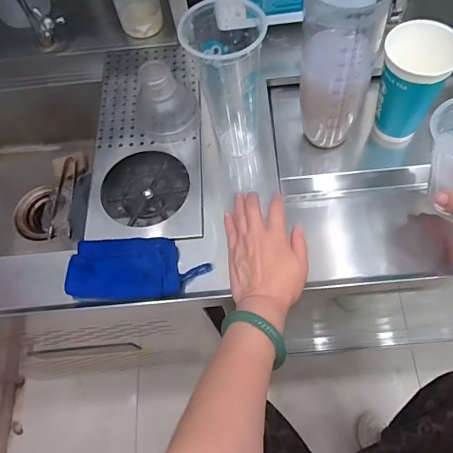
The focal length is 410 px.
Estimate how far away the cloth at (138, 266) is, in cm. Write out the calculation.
Edge pixels: (66, 270), (212, 270)
True span ≈ 16.9 cm
Span in pixels = 212 − 66 = 146 px
Depth = focal length × true span / span in pixels = 410 × 16.9 / 146 = 47.5 cm
